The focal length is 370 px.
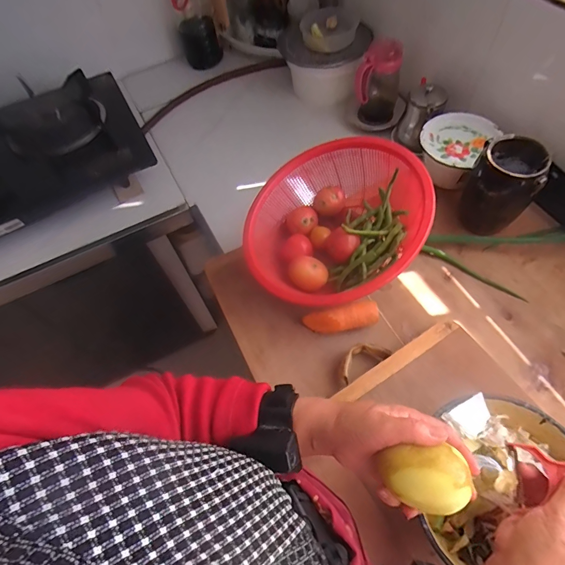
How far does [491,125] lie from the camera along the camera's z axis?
28.24 inches

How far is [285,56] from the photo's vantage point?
99.5cm

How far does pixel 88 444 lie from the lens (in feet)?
0.642

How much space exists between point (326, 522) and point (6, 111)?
1144 mm

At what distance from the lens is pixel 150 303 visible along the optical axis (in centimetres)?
128.6

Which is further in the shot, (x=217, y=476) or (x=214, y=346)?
(x=214, y=346)

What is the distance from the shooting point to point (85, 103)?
87.2 cm

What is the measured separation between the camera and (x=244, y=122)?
115.6 cm

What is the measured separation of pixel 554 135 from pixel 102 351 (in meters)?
1.329

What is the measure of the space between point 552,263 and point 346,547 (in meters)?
0.593

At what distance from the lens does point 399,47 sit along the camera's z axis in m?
0.797

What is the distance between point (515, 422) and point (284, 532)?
355 mm

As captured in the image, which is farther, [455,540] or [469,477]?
[455,540]

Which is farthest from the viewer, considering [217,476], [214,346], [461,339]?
[214,346]

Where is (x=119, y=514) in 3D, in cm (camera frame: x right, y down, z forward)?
(-7.9, 11.3, 18.0)

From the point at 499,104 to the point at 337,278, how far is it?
507mm

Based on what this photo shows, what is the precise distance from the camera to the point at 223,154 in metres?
1.100

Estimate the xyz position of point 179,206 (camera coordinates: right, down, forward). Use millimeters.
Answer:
(-243, -181, 878)

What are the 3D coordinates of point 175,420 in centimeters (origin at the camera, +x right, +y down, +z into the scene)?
(-10.2, 13.2, 35.5)

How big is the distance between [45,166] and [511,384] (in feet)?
3.382

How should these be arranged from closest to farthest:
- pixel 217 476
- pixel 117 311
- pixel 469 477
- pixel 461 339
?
pixel 217 476, pixel 469 477, pixel 461 339, pixel 117 311

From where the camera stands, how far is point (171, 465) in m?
0.217

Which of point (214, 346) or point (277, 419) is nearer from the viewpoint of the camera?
point (277, 419)
